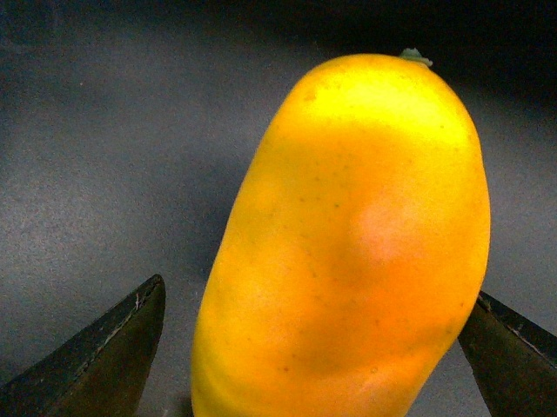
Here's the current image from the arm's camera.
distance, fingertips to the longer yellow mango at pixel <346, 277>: 3.8 centimeters.
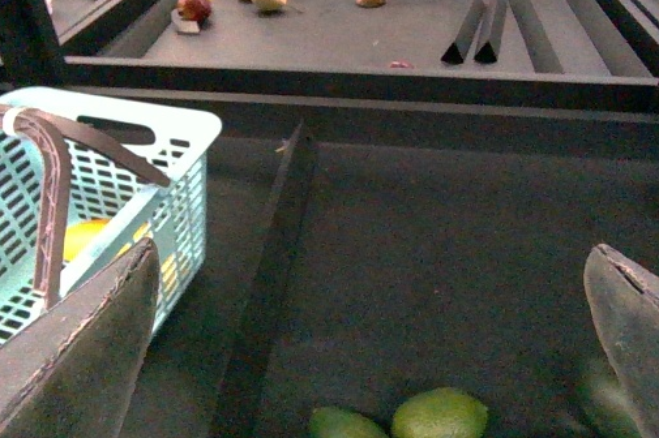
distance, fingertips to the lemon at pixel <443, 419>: 38.9 centimeters.
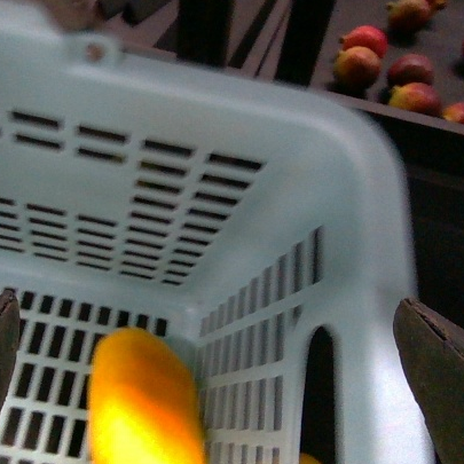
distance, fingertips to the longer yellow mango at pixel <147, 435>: 16.9 centimeters.
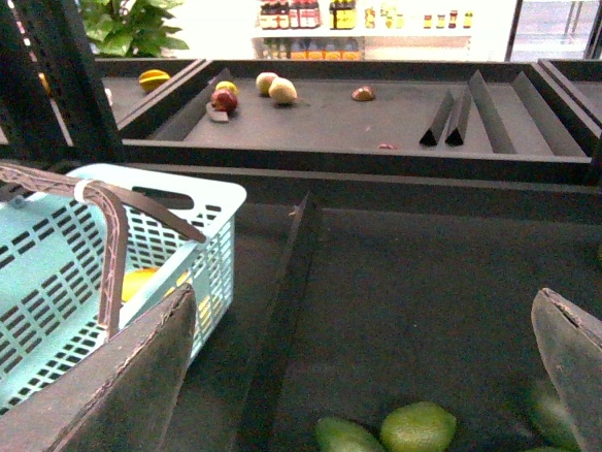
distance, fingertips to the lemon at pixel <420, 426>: 39.2 centimeters.
